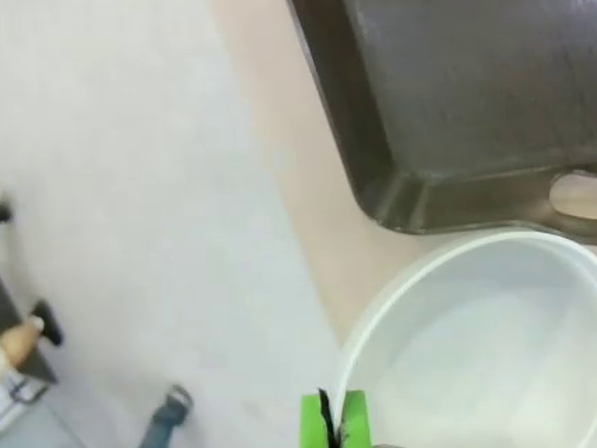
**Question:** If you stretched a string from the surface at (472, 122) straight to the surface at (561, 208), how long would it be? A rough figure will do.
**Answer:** 6 cm

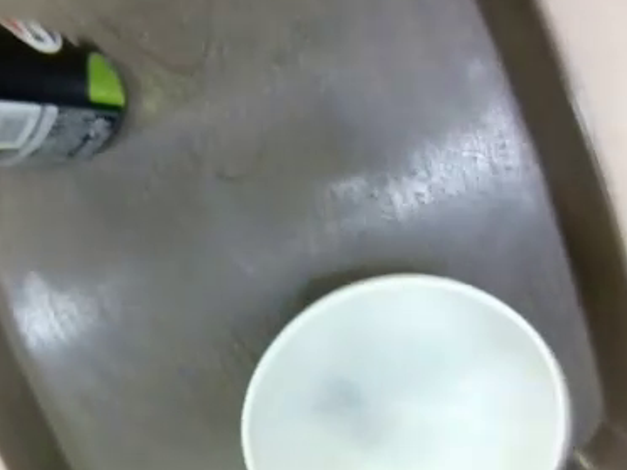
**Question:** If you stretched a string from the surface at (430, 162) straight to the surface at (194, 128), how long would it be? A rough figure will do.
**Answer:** 9 cm

